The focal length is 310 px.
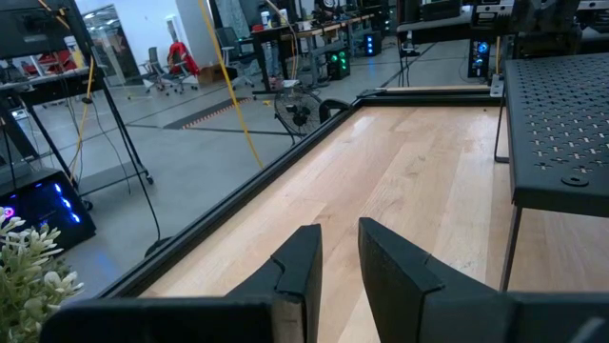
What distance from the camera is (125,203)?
238.5cm

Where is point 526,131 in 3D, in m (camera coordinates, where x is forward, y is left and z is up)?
(0.209, -0.151, 0.029)

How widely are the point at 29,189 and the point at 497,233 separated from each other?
234.0cm

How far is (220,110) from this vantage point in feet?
14.665

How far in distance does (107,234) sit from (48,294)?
2255 millimetres

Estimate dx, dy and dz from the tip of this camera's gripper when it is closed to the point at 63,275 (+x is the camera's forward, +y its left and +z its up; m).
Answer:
(0.046, 0.135, -0.033)

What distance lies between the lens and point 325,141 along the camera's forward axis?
0.616 meters

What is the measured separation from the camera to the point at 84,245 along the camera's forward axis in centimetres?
196.4

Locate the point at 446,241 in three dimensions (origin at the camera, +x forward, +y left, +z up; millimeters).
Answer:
(322, -147, -70)

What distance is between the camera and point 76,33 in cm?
202.7

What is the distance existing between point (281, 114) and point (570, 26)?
226.5cm

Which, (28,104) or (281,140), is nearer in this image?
(28,104)

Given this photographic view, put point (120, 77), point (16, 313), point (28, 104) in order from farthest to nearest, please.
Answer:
1. point (120, 77)
2. point (28, 104)
3. point (16, 313)

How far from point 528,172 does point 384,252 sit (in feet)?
0.447

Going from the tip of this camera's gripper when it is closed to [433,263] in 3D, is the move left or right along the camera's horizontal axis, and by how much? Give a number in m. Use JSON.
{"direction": "right", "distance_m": 0.019}

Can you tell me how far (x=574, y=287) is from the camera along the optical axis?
25.0 cm

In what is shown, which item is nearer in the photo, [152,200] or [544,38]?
[544,38]

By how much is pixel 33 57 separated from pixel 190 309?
291.0cm

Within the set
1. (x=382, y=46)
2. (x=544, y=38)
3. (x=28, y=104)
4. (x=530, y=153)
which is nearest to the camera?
(x=530, y=153)

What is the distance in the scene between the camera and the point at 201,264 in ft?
1.154

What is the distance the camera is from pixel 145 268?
1.101 feet

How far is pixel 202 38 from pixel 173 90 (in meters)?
1.128

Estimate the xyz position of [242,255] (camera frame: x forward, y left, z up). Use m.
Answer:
(0.354, 0.075, -0.093)

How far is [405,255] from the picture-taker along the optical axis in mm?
74

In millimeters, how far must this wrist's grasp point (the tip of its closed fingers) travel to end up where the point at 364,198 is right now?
316

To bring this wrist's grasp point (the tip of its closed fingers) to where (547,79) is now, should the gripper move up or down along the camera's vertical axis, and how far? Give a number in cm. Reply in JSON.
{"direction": "up", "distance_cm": 11.3}
